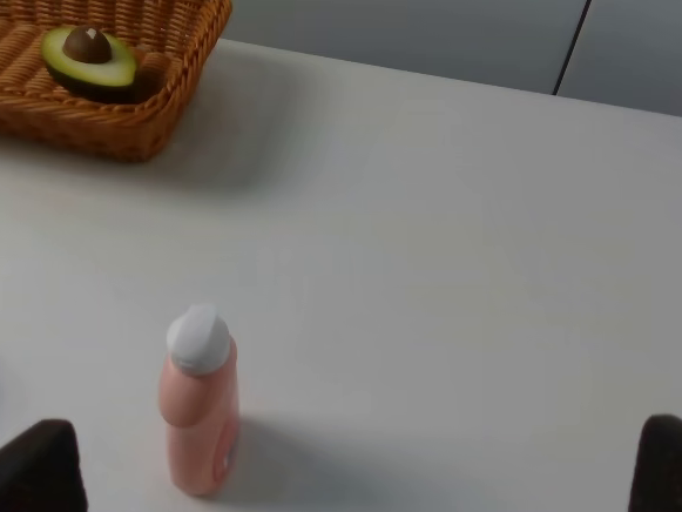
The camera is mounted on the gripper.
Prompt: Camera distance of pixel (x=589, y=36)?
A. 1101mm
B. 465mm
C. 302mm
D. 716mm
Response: D

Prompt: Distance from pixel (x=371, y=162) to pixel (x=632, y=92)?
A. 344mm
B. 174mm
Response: A

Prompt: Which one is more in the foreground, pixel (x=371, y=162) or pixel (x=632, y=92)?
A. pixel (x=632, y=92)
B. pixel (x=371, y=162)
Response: B

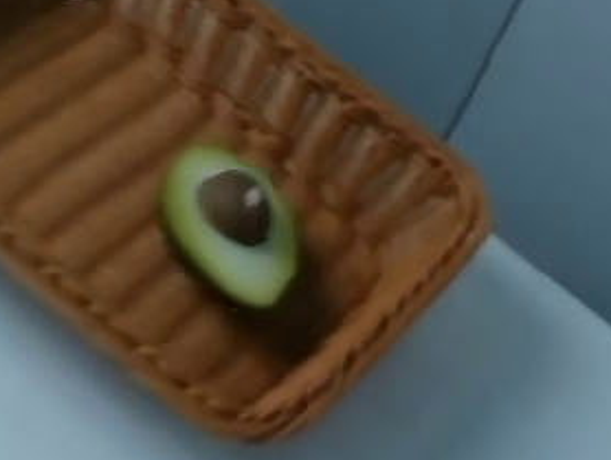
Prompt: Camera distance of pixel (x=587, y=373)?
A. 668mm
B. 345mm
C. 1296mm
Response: A

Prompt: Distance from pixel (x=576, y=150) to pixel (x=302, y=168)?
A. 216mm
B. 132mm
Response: A

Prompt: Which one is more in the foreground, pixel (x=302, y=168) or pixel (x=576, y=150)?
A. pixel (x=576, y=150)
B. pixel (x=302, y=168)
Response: B

